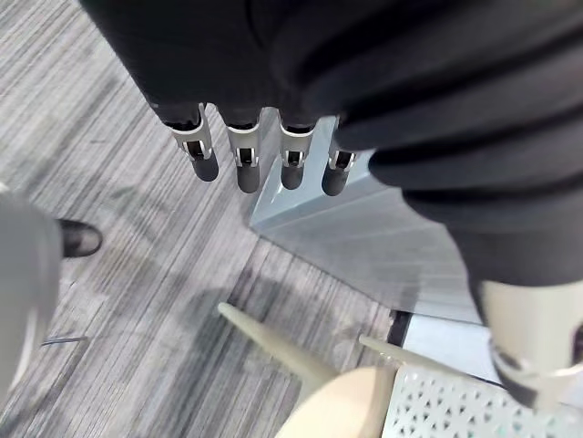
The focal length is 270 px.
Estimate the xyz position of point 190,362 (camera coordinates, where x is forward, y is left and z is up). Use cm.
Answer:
(56.3, 22.1, -27.4)

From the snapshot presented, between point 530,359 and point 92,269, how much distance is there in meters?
0.608

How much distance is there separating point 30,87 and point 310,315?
0.722 metres

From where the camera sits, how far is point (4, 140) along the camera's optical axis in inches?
18.10

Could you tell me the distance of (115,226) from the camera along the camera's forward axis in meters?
0.520

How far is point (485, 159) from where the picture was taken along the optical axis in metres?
0.059

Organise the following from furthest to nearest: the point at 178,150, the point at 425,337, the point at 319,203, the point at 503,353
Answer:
1. the point at 425,337
2. the point at 178,150
3. the point at 319,203
4. the point at 503,353

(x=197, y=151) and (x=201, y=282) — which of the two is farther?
(x=201, y=282)

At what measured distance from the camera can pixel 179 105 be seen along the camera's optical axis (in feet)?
0.313

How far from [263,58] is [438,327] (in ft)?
2.584

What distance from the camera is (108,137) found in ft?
1.730

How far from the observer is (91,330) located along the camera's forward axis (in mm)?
495

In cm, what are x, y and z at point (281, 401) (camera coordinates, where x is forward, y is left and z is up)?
(64.5, 4.1, -40.6)

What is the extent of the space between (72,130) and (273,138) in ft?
1.309

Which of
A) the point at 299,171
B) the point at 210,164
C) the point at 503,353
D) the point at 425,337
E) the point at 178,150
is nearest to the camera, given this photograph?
the point at 503,353

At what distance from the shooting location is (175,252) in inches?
22.24

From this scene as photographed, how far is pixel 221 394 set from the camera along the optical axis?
1.923 ft

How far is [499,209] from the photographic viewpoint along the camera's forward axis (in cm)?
6.9

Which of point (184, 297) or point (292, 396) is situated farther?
point (292, 396)

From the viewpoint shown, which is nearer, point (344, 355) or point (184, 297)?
point (184, 297)

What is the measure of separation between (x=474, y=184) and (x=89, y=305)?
0.618 meters

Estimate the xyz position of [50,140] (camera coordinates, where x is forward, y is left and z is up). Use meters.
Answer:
(0.489, 0.442, 0.155)
